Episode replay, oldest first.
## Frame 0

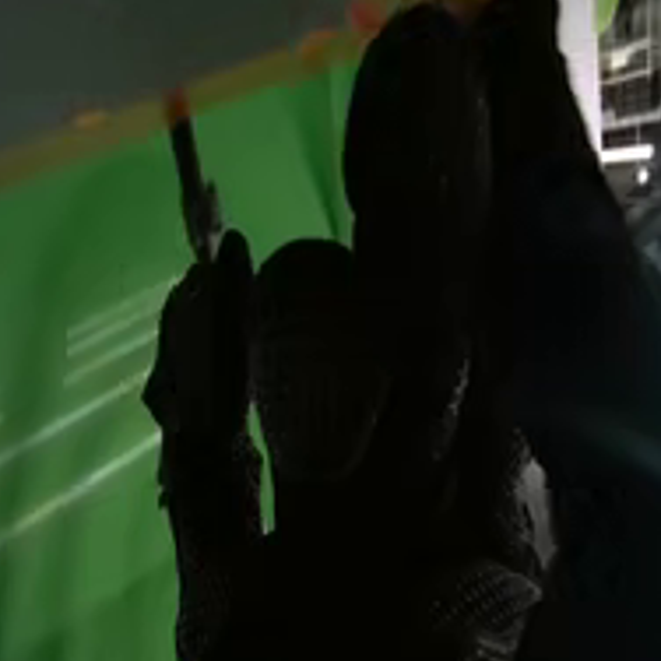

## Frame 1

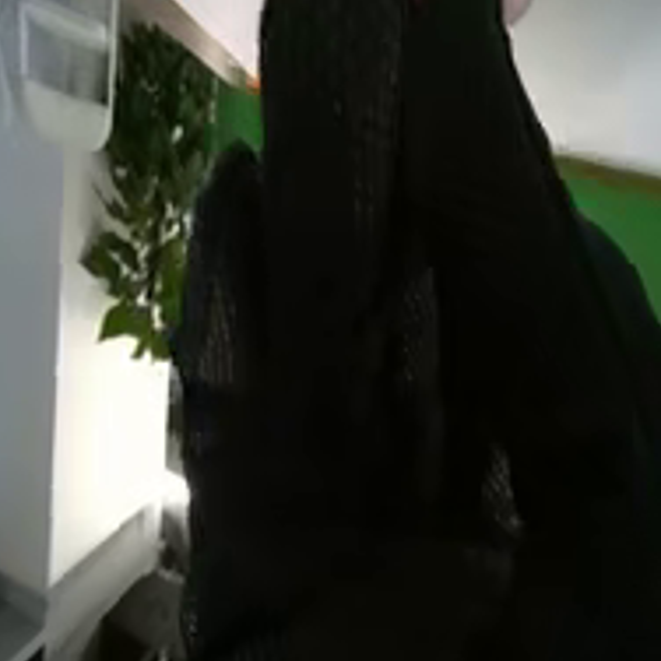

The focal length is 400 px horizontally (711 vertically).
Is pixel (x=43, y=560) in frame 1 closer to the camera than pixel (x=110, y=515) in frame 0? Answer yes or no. no
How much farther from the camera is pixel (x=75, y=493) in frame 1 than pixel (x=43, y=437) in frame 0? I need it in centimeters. 185.7
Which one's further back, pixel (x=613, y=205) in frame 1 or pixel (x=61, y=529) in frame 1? pixel (x=61, y=529) in frame 1
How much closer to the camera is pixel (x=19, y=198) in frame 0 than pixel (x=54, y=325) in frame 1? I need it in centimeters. 165.6
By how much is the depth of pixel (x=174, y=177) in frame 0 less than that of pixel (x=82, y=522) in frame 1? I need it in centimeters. 192.3
